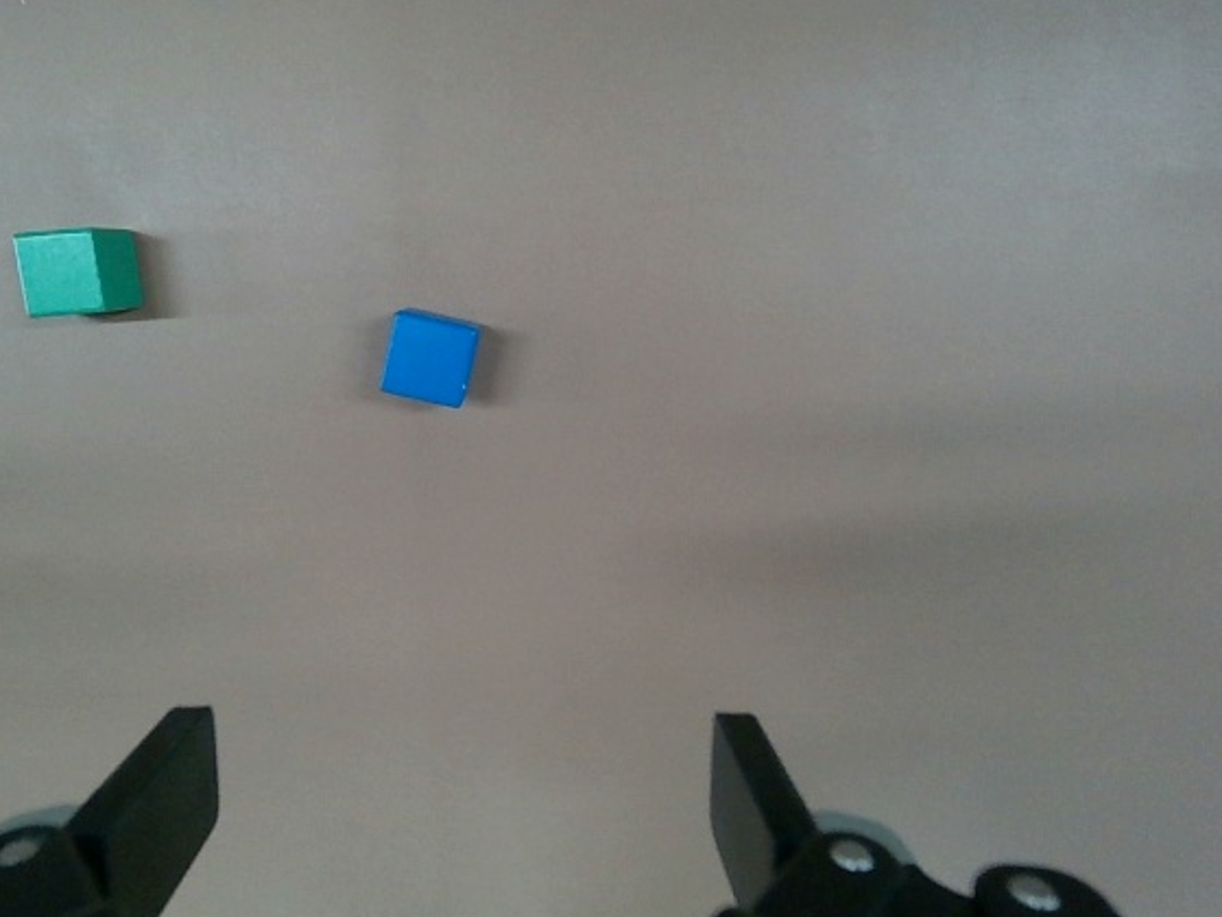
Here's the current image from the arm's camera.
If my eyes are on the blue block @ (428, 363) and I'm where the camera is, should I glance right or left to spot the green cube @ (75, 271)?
left
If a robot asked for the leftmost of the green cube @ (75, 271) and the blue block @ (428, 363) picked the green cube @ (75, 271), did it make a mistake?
no
